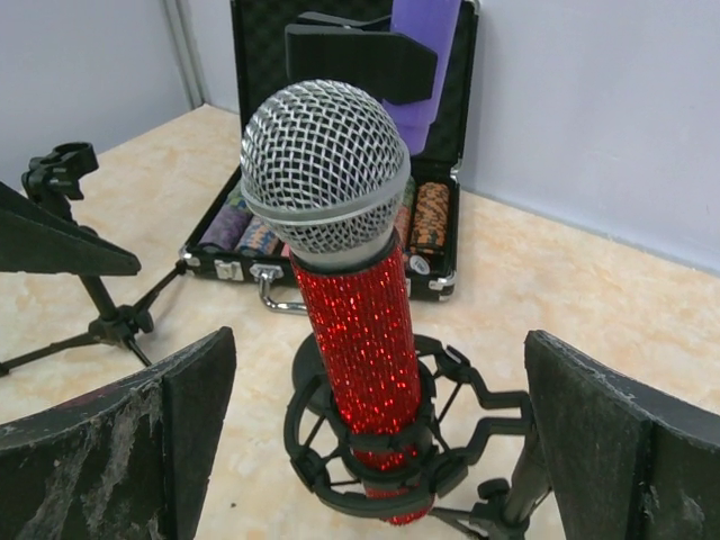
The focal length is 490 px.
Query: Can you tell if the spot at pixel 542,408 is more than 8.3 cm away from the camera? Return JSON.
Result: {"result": true}
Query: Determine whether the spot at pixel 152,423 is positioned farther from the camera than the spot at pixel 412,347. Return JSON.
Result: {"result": false}
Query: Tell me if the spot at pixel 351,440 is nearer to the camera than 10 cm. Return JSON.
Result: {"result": false}
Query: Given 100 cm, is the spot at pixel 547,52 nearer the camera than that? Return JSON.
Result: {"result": true}
